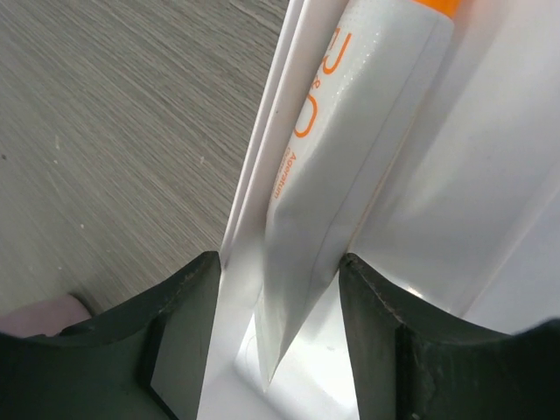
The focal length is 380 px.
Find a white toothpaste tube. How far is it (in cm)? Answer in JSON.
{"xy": [388, 43], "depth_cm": 10.4}
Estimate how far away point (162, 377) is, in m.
0.079
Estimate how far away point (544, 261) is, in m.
0.119
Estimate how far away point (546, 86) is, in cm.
10.9
